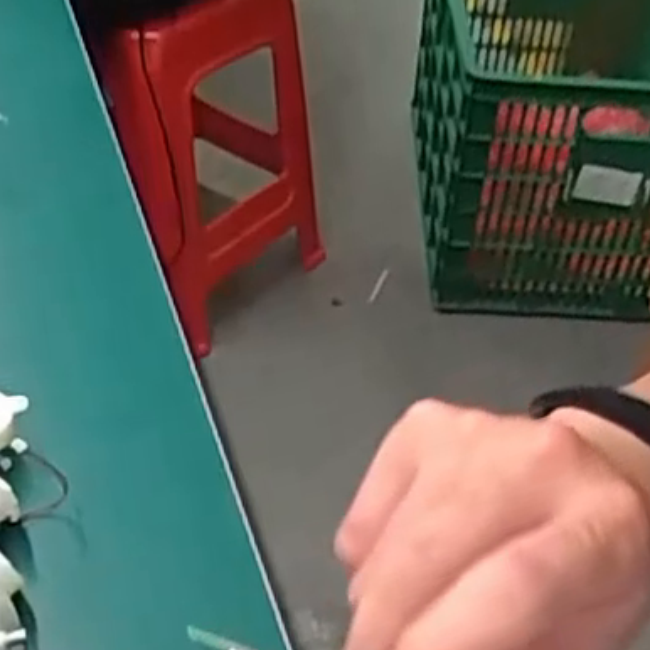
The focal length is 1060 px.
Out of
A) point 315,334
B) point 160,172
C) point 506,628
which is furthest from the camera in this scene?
point 315,334

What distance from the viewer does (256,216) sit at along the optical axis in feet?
5.120

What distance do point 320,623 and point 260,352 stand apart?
1.539ft

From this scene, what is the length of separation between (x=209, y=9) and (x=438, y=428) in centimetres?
116.9

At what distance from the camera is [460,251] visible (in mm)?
1587

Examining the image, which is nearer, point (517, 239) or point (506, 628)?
point (506, 628)

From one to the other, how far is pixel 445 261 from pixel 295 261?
0.230 meters

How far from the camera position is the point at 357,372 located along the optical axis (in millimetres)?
1630

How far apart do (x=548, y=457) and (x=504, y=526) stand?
0.081ft

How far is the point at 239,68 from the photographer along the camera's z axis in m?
1.536

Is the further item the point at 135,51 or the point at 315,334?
the point at 315,334

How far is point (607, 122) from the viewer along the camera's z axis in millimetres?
1443

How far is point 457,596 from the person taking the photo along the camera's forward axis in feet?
0.707

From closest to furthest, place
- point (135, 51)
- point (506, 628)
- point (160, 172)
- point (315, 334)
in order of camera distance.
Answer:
1. point (506, 628)
2. point (135, 51)
3. point (160, 172)
4. point (315, 334)

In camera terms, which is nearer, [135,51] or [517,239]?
[135,51]

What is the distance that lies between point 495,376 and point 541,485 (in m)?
1.464

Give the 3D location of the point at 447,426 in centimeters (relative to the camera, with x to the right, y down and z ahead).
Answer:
(3.2, 2.7, 27.3)

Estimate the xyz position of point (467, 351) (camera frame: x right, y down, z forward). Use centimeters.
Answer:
(22.8, 4.2, 168.5)

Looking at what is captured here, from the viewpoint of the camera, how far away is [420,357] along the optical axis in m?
1.669

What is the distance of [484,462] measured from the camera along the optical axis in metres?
0.253

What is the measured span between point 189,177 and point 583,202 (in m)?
0.562

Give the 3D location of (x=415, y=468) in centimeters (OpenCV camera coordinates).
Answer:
(2.4, 3.8, 27.3)

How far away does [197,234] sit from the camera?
151.6 cm
